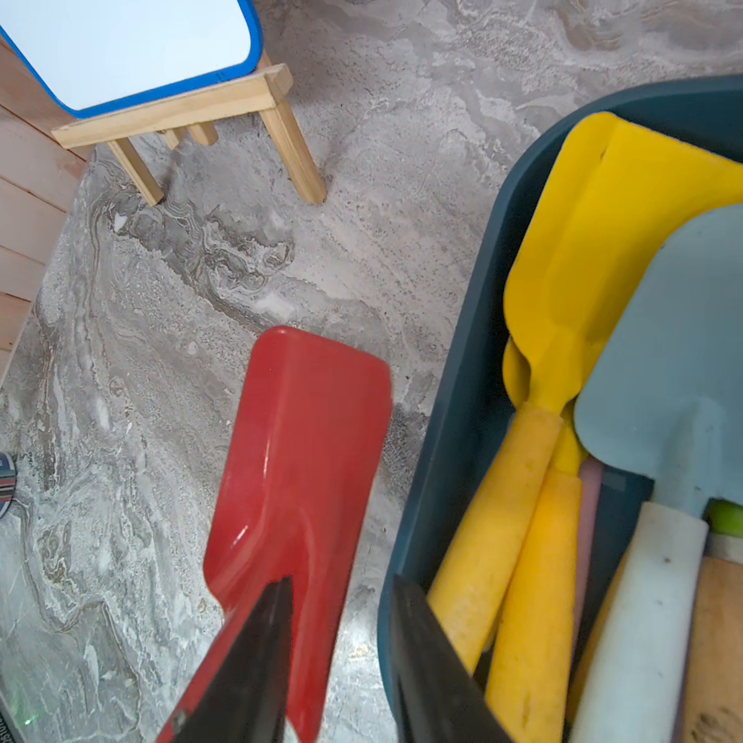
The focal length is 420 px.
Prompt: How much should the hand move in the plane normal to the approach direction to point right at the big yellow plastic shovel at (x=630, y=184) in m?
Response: right by 0.104 and up by 0.076

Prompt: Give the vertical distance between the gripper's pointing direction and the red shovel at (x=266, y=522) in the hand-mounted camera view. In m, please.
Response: up by 0.001

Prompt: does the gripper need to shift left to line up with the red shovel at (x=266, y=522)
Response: Yep.

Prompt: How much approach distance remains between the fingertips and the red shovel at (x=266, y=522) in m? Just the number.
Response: 0.022

